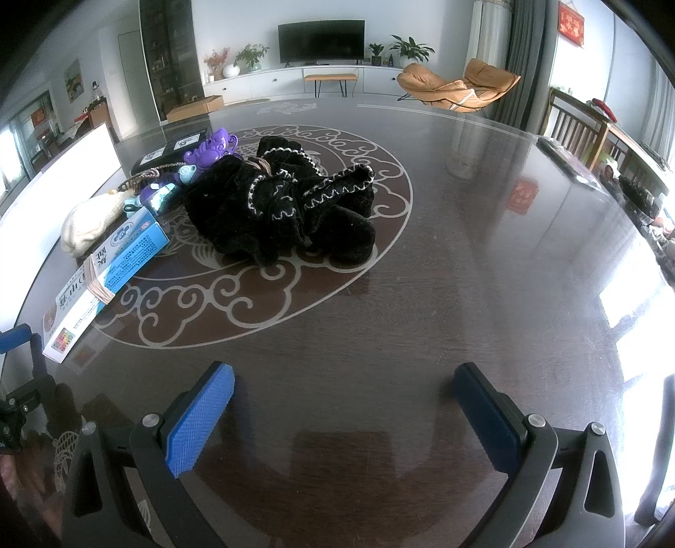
Question: nearer the camera? the spot at pixel (379, 146) or the spot at pixel (395, 486)
Reply in plain English.
Answer: Pretty sure it's the spot at pixel (395, 486).

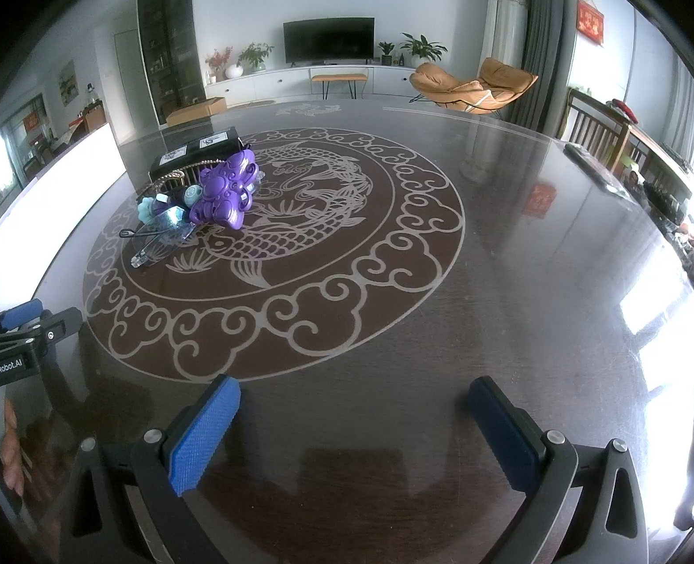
Question: nearer the camera? the spot at pixel (304, 71) or the spot at pixel (417, 509)
Reply in plain English.
Answer: Pretty sure it's the spot at pixel (417, 509).

